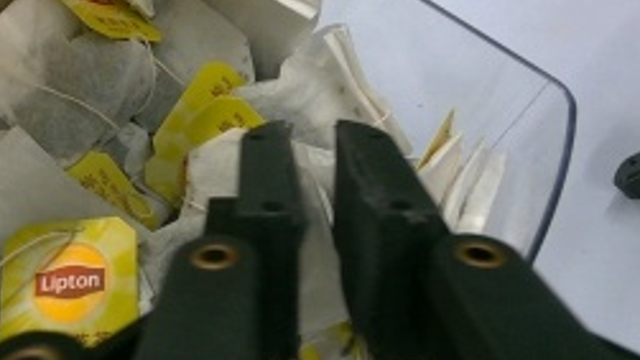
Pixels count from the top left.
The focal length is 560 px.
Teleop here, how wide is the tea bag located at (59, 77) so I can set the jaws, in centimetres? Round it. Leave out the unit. 3
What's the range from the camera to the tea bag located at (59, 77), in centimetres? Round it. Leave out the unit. 13
